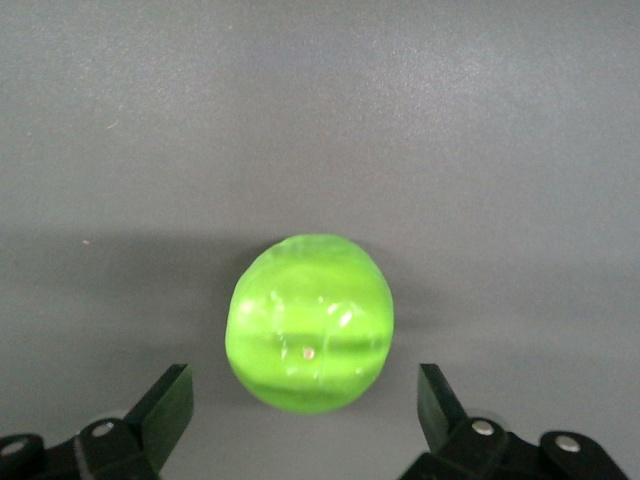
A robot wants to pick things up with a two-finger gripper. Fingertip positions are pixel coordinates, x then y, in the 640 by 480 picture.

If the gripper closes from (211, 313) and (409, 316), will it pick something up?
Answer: Yes

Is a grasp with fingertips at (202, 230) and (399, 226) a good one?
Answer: No

